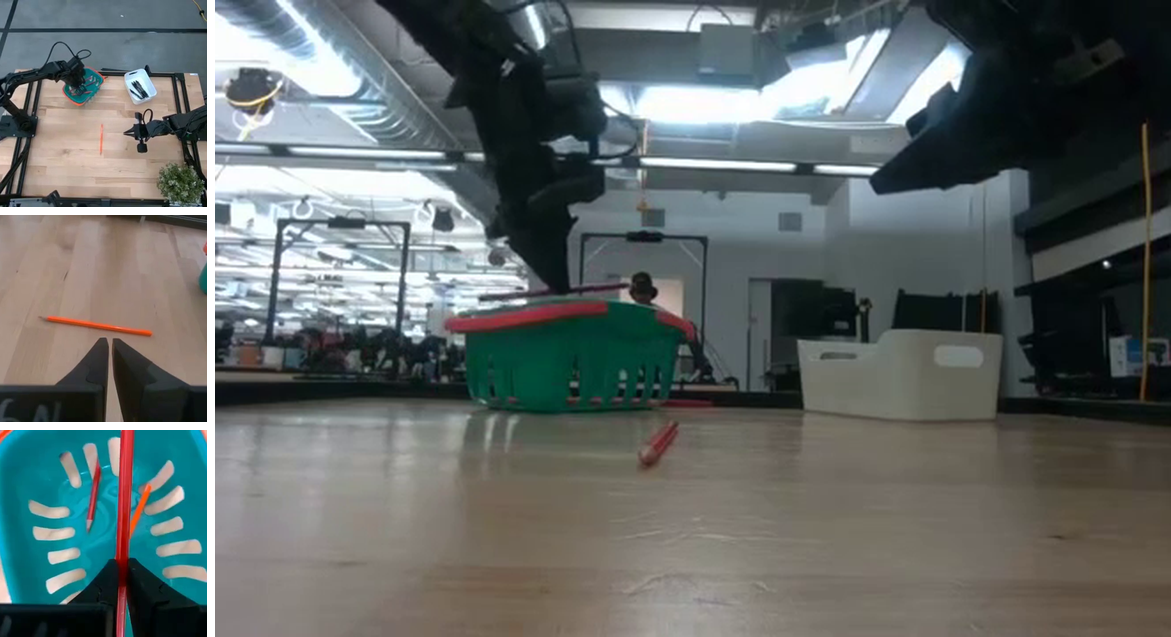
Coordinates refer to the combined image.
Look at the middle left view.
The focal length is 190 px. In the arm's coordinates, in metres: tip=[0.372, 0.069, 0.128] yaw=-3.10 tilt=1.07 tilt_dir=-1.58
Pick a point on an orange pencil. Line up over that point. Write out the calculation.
Orange pencil: pixel (96, 325)
Spot straight below the gripper: (89, 413)
Error right in the image ~ 0.008 m
Error up in the image ~ 0.120 m
Image right, in the arm's axes = (cos(yaw), sin(yaw)) = (cos(-3.10), sin(-3.10)) = (-0.999, -0.042)
Image up, in the arm's axes = (-sin(yaw), cos(yaw)) = (0.042, -0.999)
Move = error right * image right + error up * image up = 0.008 * (-0.999, -0.042) + 0.120 * (0.042, -0.999) = (-0.003, -0.120) m
New position = tip + move = (0.372, 0.069) + (-0.003, -0.120) = (0.369, -0.051) m
Length of the move = sqrt((-0.003)**2 + (-0.120)**2) = 0.120 m
Lined up already (within 0.02 m)? 0.120 >= 0.02, so no
